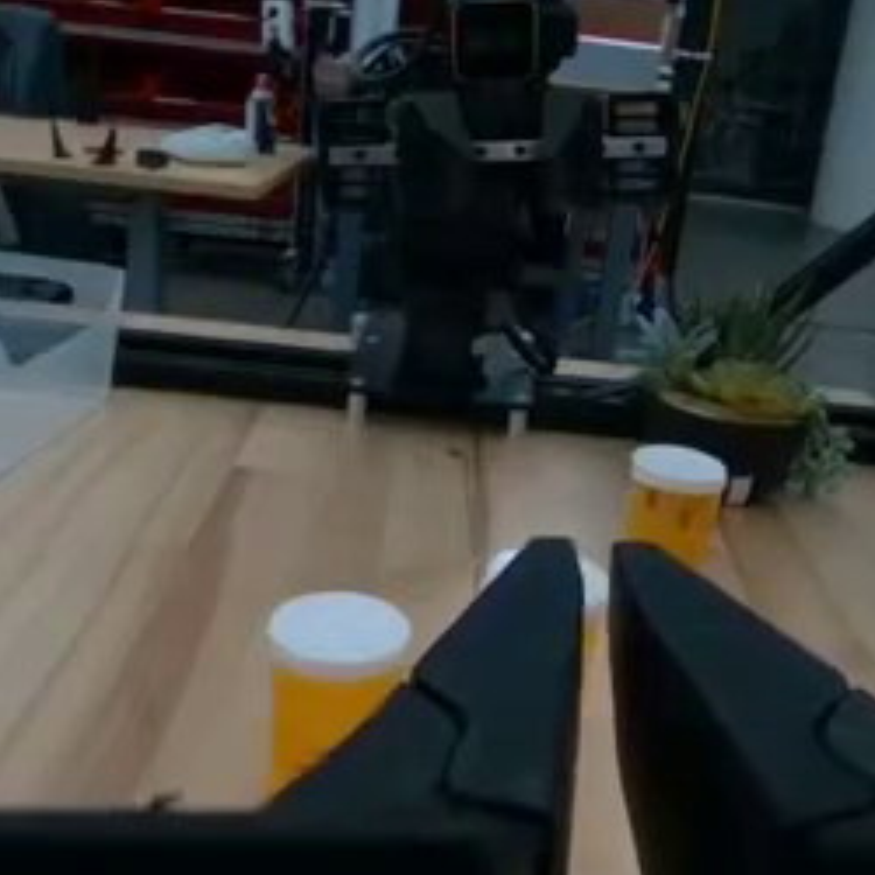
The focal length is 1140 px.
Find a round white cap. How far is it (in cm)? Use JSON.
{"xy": [337, 635], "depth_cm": 36.1}
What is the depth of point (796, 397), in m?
0.661
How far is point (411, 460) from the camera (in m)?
0.687
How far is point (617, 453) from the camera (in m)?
0.736
